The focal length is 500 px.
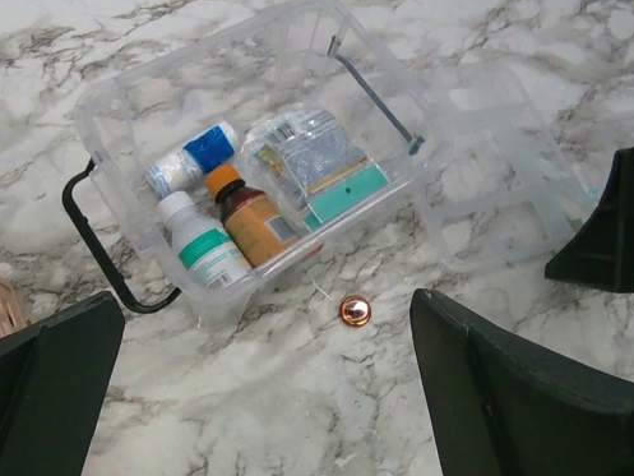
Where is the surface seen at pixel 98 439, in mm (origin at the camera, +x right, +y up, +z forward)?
(-156, -144, 347)

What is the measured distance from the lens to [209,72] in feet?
1.565

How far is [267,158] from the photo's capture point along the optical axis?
41.4cm

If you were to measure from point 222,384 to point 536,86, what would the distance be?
1.482 feet

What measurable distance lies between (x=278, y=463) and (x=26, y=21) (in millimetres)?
458

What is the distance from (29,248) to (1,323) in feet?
0.298

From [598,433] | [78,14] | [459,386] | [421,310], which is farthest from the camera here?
[78,14]

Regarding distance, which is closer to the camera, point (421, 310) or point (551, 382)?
point (551, 382)

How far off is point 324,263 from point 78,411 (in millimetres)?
321

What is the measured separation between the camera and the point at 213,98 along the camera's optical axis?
46.8 cm

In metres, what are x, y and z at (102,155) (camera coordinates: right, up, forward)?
(-0.132, 0.051, 0.300)

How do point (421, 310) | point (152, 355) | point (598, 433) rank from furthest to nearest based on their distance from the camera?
point (152, 355) > point (421, 310) > point (598, 433)

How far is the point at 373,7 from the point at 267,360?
0.396 m

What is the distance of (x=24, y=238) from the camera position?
38.6 centimetres

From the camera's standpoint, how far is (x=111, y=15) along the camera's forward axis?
47.8 centimetres

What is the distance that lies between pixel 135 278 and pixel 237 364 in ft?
0.349

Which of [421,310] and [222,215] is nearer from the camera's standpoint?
[421,310]

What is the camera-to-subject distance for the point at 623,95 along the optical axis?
0.575 meters

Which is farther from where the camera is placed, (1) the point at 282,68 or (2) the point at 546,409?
(1) the point at 282,68

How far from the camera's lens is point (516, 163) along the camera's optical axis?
50.9 cm

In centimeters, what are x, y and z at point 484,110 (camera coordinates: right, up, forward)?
(17.3, 13.2, 52.6)

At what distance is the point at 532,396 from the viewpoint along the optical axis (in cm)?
8.0

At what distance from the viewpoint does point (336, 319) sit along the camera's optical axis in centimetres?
41.5
